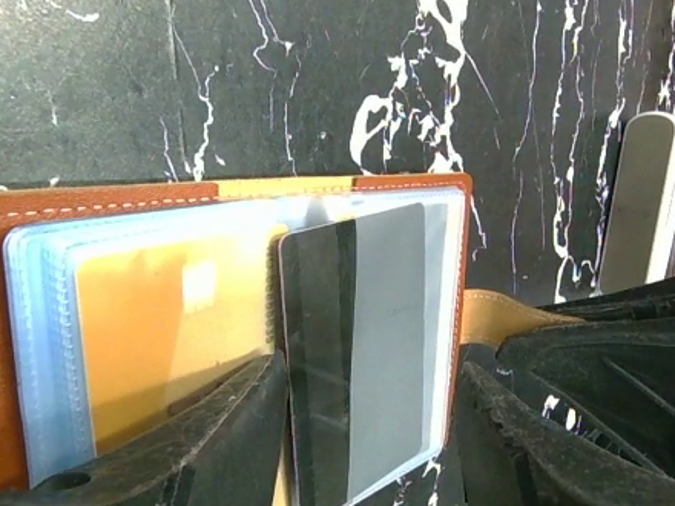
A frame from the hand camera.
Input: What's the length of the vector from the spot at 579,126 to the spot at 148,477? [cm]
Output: 26.2
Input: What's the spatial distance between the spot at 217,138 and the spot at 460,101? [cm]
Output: 9.9
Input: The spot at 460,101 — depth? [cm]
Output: 20.5
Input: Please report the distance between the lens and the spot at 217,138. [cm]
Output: 13.8
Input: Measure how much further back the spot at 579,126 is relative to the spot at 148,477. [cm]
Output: 20.4
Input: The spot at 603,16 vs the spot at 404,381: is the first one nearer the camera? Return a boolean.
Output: False
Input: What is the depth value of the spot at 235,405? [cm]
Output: 11.0
